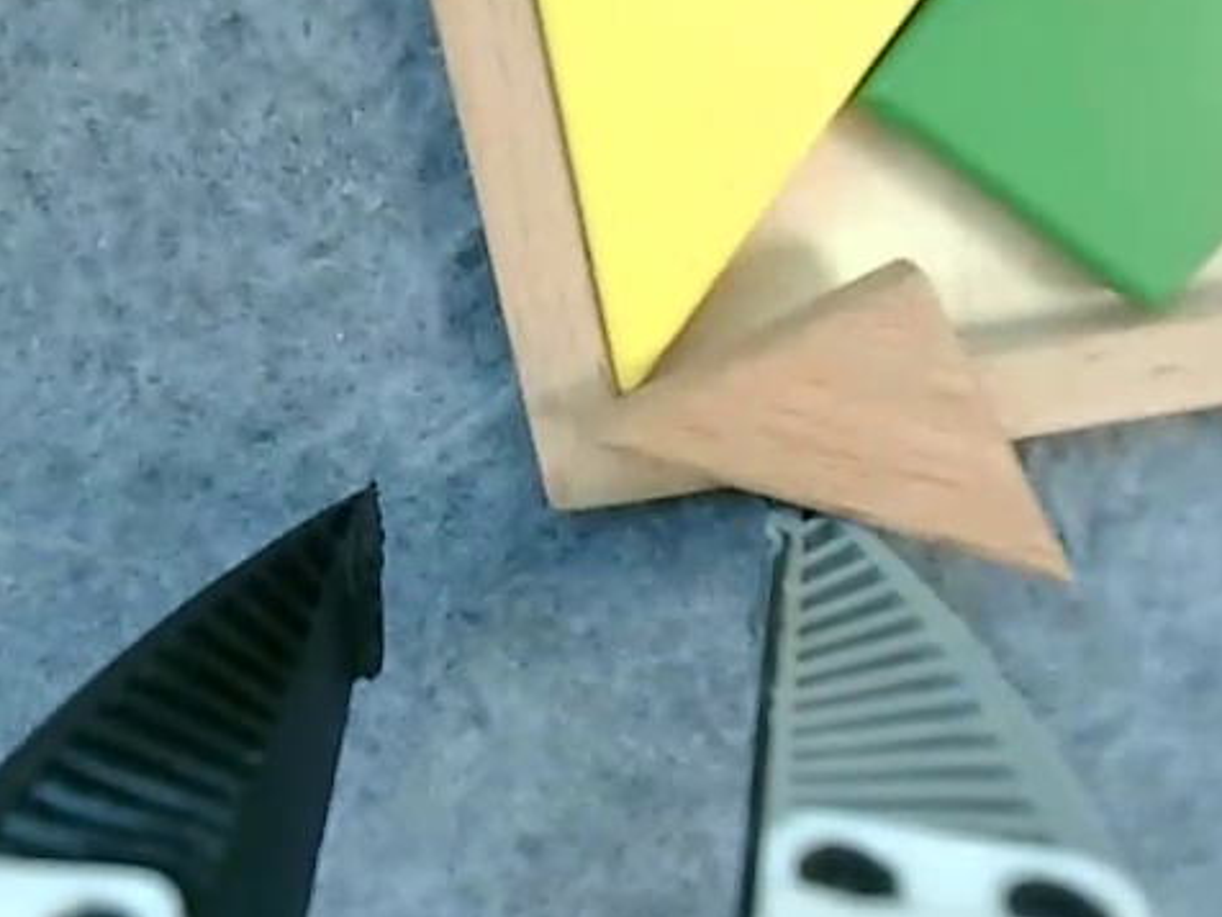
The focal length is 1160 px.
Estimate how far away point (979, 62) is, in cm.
10.1
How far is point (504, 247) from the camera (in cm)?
11.2
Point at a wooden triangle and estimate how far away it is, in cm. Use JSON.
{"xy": [861, 419], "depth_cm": 10.4}
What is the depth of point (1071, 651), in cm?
12.6
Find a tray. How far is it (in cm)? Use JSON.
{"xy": [471, 124], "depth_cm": 10.9}
